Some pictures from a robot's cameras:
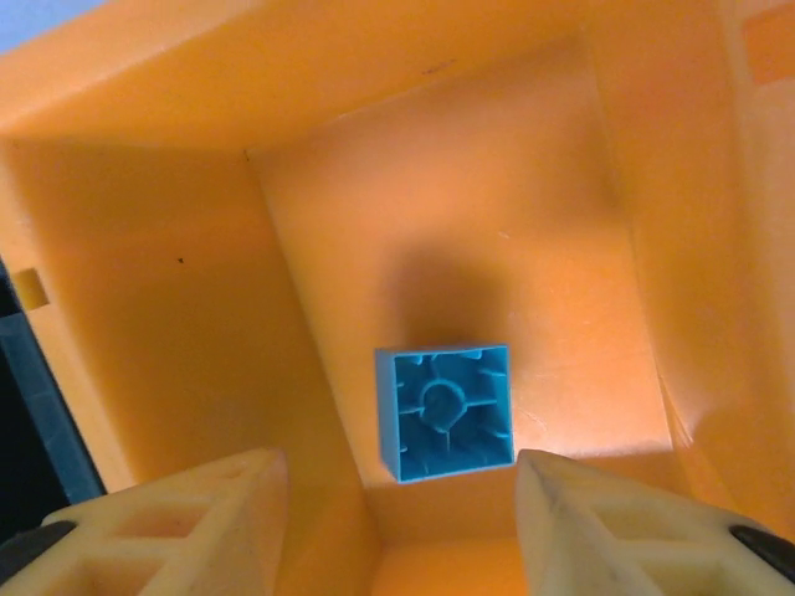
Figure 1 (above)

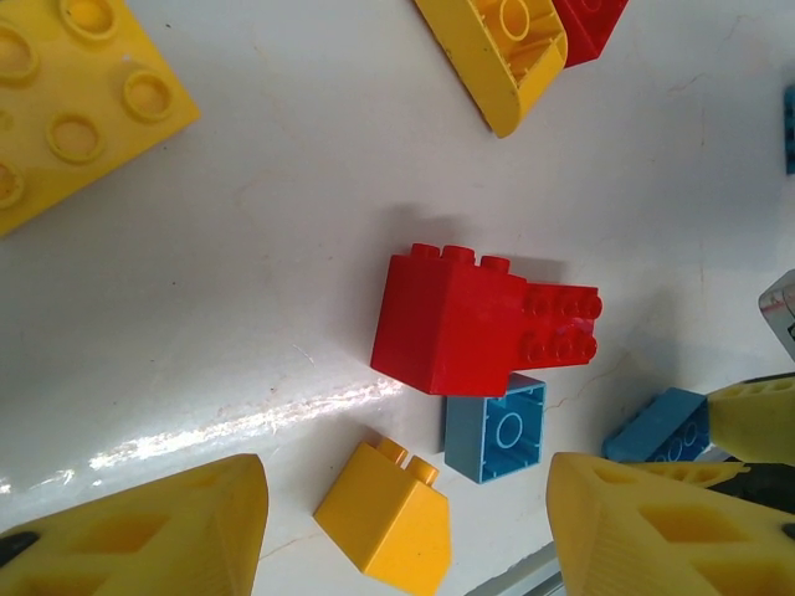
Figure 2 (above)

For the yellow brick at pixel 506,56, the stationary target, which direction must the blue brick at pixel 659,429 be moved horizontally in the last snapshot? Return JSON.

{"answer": "left"}

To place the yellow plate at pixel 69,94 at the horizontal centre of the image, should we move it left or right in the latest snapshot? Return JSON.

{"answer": "right"}

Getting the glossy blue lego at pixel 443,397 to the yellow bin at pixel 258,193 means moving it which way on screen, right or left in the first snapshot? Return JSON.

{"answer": "left"}

